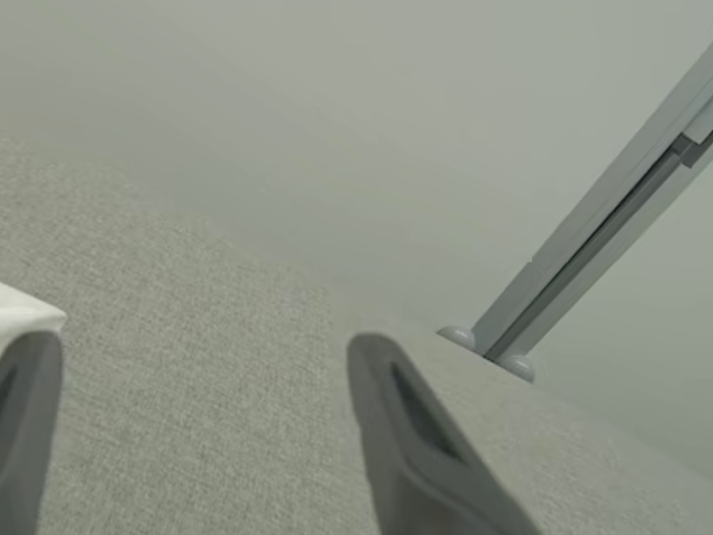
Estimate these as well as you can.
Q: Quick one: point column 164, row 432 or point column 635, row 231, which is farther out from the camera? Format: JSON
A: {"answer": "point column 635, row 231"}
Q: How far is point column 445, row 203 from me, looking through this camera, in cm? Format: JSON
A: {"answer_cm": 70}
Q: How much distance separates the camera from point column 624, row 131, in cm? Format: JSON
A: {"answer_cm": 67}
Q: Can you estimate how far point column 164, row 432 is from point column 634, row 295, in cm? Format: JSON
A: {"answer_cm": 58}
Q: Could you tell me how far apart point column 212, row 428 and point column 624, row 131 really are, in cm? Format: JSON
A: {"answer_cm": 51}
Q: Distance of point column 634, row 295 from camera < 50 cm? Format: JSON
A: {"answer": false}
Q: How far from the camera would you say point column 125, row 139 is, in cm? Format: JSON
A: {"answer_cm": 69}
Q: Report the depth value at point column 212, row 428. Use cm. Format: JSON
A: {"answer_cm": 27}
